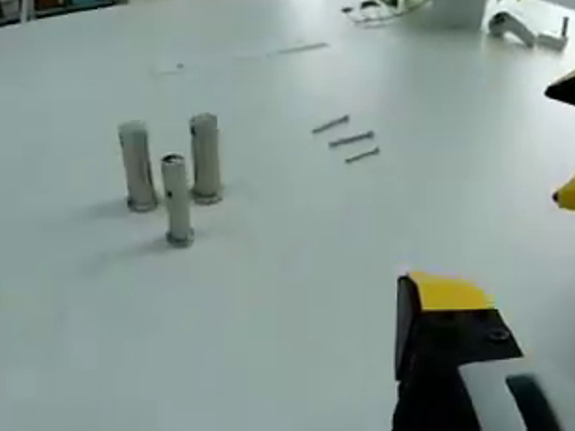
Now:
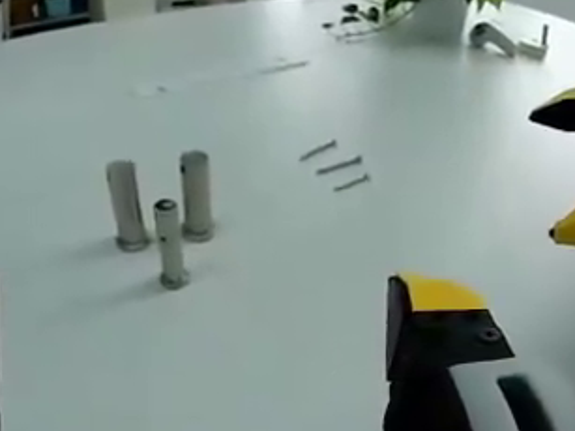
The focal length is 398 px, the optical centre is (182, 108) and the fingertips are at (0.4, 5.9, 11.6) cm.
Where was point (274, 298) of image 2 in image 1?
[281, 264]
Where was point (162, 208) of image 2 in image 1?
[168, 163]
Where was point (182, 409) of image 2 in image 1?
[184, 371]
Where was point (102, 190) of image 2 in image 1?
[115, 153]
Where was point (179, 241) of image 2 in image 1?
[187, 199]
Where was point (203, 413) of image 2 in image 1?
[205, 376]
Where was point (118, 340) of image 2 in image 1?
[123, 298]
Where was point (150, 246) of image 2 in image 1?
[159, 206]
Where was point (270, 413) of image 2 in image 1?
[274, 384]
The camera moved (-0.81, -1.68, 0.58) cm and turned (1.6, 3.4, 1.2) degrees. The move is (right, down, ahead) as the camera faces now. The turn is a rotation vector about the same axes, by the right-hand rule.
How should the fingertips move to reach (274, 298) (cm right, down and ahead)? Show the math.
Same point in image 1: (281, 264)
Lens distortion: too large to triangulate
Estimated depth ≈ 21.8 cm
Right of the camera ≈ 5.6 cm
Down from the camera ≈ 11.6 cm
Offset = (right, down, depth) − fingertips = (5.6, 11.6, 21.8) − (0.4, 5.9, 11.6) = (5.2, 5.7, 10.2) cm
Between the fingers? no
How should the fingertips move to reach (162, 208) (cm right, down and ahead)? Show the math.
Same point in image 1: (168, 163)
Lens distortion: small
With the camera's turn undone = (168, 163) rotated by (-1.6, -3.4, -1.2) degrees = (145, 175)
Disparity in y = 175 − 208 = -33 px
Pixels from centre = 175 − 108 = 67 px
Depth = (focal length × move down − pixels from centre × move ahead) / disparity = (398 × (-1.68) − 67 × 0.58) / (-33) = (-668.64 − 38.86) / (-33) = -707.5 / (-33) = 21.4 cm
Right of the camera ≈ -1.2 cm
Down from the camera ≈ 5.6 cm
Offset = (right, down, depth) − fingertips = (-1.2, 5.6, 21.4) − (0.4, 5.9, 11.6) = (-1.6, -0.3, 9.8) cm
Between the fingers? no
